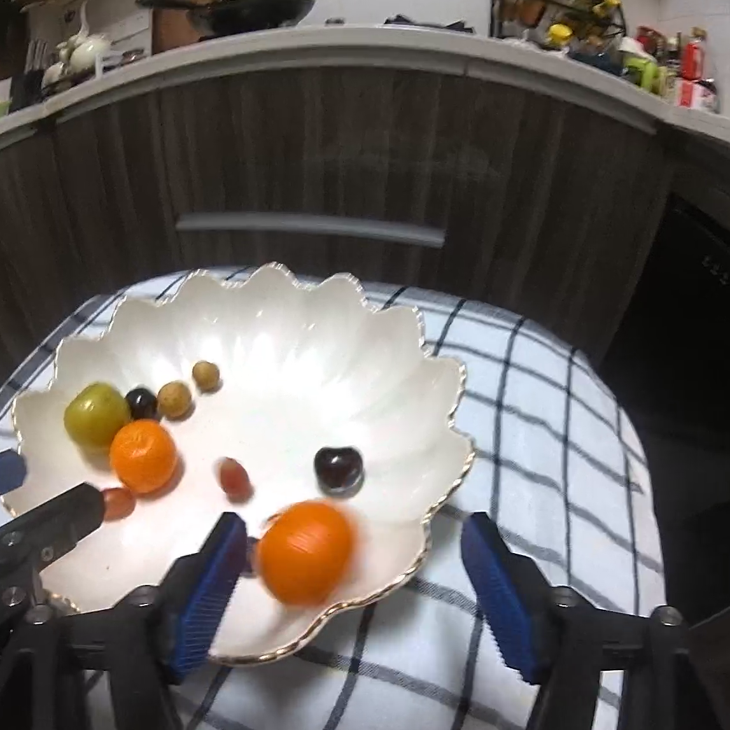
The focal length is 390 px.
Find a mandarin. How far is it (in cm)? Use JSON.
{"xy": [303, 554], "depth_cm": 14.9}
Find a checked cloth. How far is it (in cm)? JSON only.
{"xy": [403, 701], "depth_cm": 15.2}
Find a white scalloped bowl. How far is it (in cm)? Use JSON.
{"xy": [317, 370], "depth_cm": 29.4}
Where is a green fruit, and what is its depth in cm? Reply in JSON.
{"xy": [98, 410], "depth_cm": 20.8}
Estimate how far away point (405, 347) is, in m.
0.257
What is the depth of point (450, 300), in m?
0.383
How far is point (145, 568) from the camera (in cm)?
18.7
